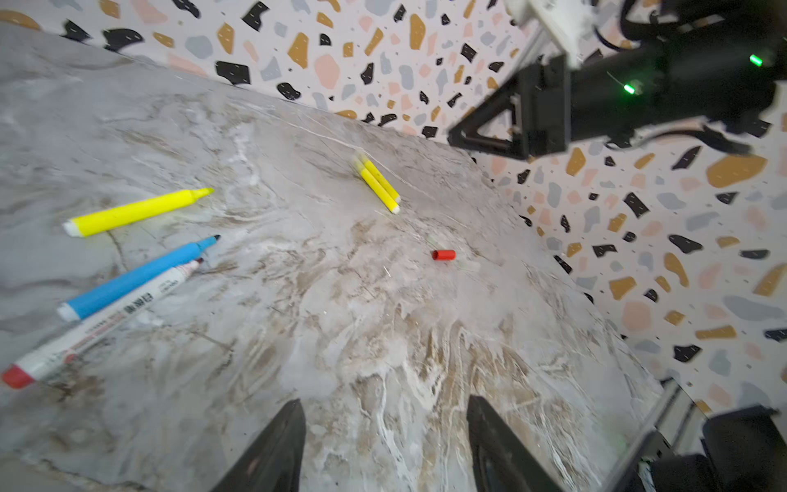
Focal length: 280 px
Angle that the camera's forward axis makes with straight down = 52°
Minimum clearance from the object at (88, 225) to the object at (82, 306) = 1.8 inches
